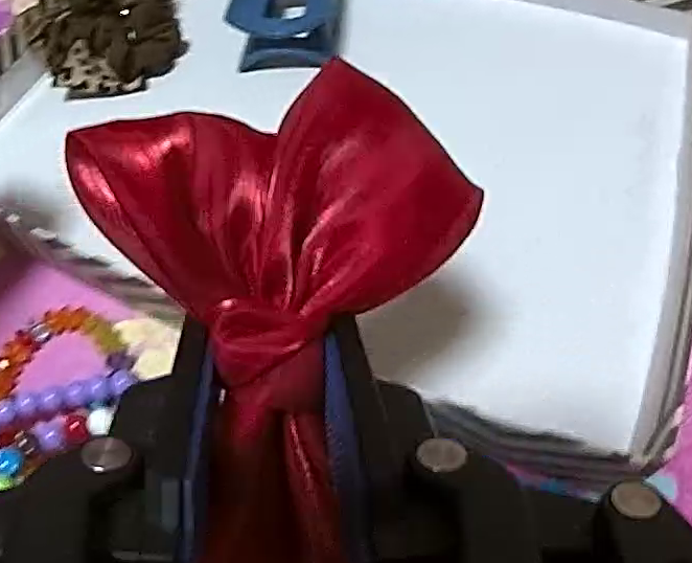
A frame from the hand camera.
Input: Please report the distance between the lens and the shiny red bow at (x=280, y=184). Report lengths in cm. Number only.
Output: 11.9
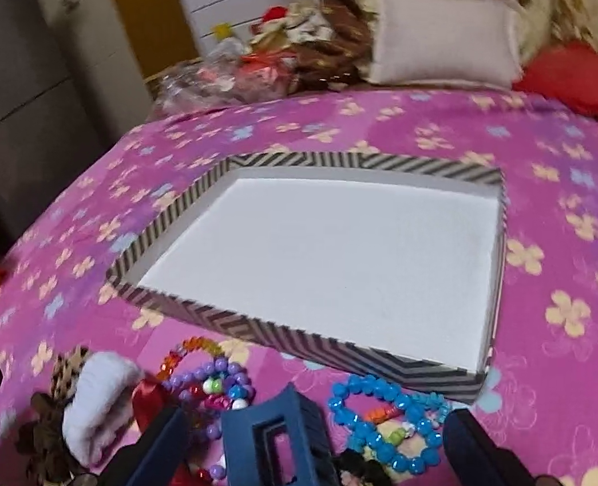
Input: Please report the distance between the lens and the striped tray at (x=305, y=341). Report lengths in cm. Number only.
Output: 20.0
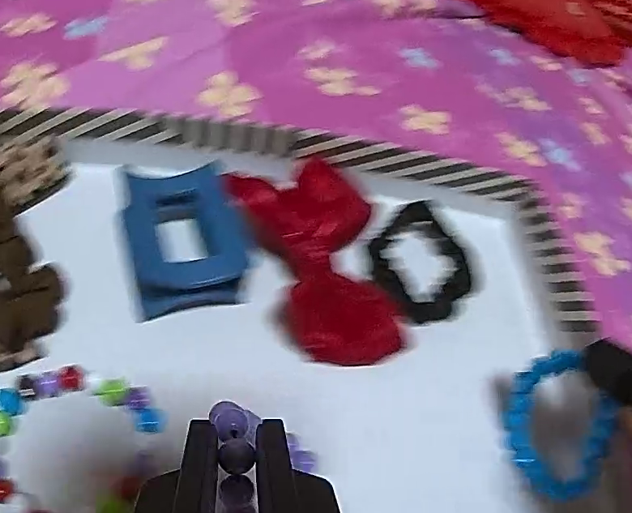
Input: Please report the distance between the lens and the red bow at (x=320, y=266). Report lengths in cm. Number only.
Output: 21.4
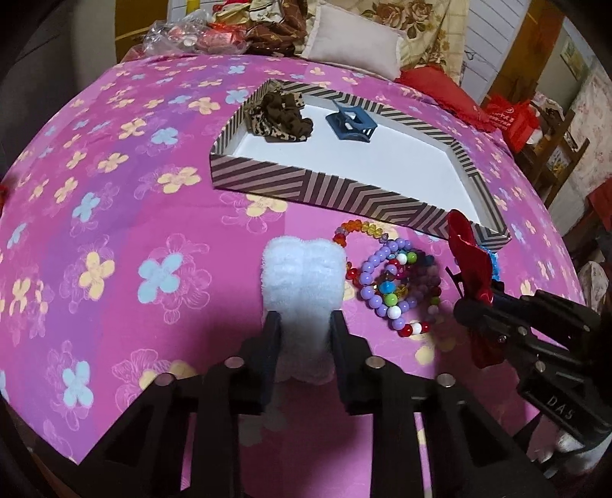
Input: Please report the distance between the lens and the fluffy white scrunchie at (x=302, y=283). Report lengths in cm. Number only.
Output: 12.2
